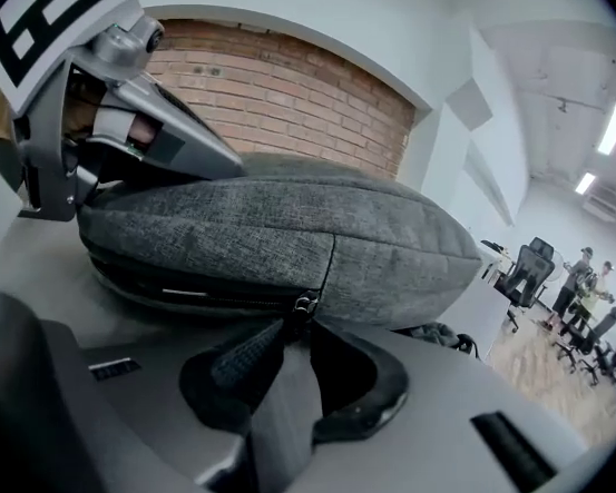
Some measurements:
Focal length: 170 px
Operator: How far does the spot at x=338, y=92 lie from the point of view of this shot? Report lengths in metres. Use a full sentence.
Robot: The spot at x=338, y=92 sits 0.584 m from the camera.
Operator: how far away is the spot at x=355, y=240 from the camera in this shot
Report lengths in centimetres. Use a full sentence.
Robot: The estimated depth of the spot at x=355, y=240 from the camera is 8.8 cm.
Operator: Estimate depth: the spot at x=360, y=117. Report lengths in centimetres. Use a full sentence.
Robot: The camera is separated from the spot at x=360, y=117 by 67.6 cm.
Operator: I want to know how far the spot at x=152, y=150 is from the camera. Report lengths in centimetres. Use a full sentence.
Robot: The estimated depth of the spot at x=152, y=150 from the camera is 6.0 cm.
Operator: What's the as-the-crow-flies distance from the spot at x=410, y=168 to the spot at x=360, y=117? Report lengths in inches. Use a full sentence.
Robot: The distance of the spot at x=410, y=168 from the spot at x=360, y=117 is about 16.2 in.
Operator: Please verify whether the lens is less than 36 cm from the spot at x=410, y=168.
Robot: no
